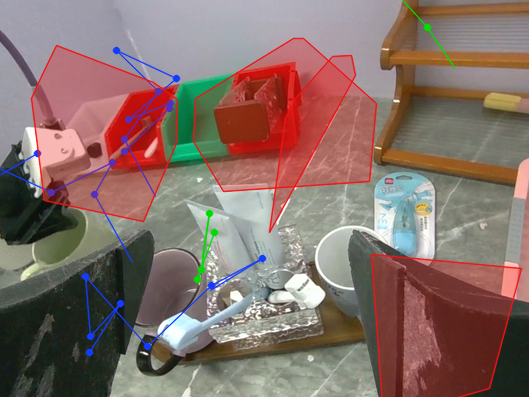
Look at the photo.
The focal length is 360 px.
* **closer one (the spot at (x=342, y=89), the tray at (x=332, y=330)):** the tray at (x=332, y=330)
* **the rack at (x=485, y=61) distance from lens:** 40 centimeters
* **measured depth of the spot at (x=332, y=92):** 71 centimeters
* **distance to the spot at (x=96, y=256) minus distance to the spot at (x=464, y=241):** -33 centimeters
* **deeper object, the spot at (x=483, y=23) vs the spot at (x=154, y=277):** the spot at (x=483, y=23)
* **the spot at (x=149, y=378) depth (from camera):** 42 centimeters
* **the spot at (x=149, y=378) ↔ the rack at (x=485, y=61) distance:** 53 centimeters
